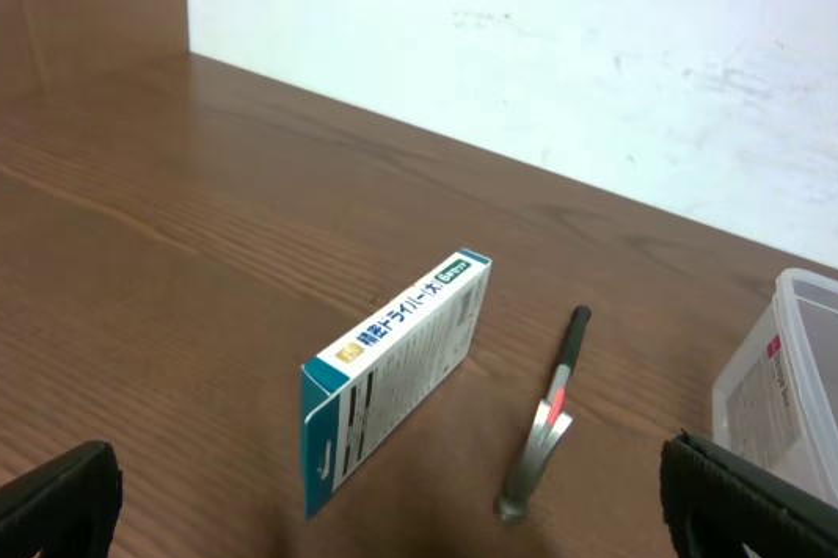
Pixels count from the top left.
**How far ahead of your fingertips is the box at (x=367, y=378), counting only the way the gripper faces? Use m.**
0.110 metres in the pointing direction.

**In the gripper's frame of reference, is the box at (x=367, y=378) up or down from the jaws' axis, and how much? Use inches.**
You'd move 2.4 inches down.

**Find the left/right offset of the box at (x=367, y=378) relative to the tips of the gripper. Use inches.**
Best guess: 0.7 inches left.

